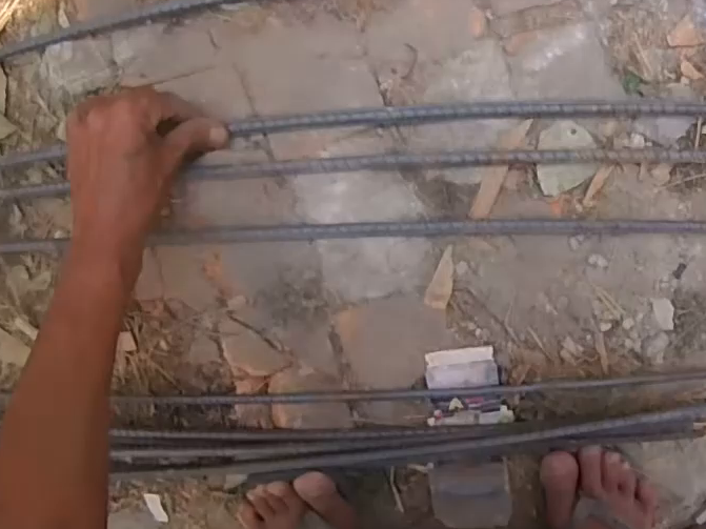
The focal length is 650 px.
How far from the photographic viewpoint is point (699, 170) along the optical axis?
466 mm

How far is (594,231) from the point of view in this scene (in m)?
0.49

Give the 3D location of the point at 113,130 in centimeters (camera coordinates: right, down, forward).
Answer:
(-17.4, -9.0, 42.9)

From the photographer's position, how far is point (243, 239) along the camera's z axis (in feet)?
1.76

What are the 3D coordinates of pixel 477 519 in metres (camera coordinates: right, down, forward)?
(0.105, 0.236, 0.560)

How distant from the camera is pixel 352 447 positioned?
0.53 m

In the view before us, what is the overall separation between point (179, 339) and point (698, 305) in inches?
18.20

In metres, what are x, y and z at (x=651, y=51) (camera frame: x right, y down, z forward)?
(0.225, -0.172, 0.449)

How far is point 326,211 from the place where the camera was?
20.23 inches

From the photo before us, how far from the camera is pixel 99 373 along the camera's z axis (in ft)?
1.25

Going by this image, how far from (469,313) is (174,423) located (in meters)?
0.30

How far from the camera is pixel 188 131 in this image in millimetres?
479

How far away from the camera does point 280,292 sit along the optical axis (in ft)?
1.78

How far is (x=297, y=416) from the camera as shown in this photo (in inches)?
21.85
